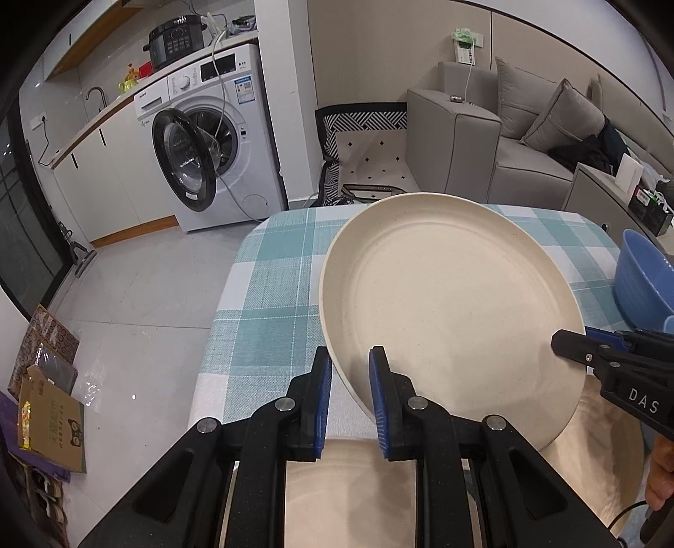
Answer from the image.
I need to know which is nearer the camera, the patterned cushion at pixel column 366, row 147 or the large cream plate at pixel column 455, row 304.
The large cream plate.
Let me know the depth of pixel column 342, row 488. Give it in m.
0.144m.
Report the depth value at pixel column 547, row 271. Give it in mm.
167mm.
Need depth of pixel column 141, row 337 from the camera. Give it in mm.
793mm.
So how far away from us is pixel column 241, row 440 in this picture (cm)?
6.5cm.
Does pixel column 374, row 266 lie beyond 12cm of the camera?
Yes.
